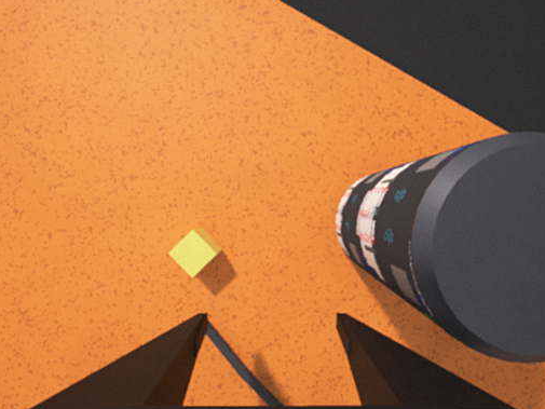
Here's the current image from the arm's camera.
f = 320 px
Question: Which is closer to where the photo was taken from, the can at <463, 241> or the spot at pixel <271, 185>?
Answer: The can at <463, 241> sits closer.

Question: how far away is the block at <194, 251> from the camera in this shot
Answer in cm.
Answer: About 18.9 centimetres.

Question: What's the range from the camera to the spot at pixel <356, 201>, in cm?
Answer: 16.3 centimetres or so.

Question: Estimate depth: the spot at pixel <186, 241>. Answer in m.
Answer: I'd say 0.189 metres.

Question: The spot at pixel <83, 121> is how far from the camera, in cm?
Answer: Somewhere near 21.0 centimetres.

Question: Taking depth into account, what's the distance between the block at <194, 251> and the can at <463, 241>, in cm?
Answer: roughly 14.3 centimetres

